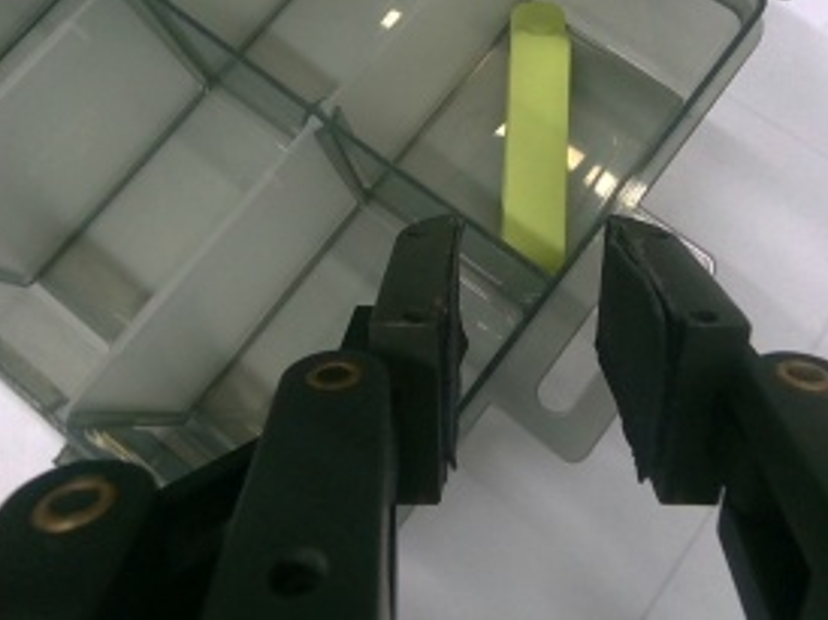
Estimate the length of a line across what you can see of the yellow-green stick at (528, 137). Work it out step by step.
Actual size: about 1.3 cm
Edges: (506, 137), (566, 137)
Apparent size = 566 - 506 = 60 px
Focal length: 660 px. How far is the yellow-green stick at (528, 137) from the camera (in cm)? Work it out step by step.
Depth = focal length * actual size / apparent size = 660 * 1.3 / 60 = 14.3 cm
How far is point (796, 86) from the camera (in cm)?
15.4
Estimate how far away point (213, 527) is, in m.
0.062
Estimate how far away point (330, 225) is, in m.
0.142
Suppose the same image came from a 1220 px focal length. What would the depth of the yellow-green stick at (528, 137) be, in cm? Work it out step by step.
Depth = focal length * actual size / apparent size = 1220 * 1.3 / 60 = 26.4 cm
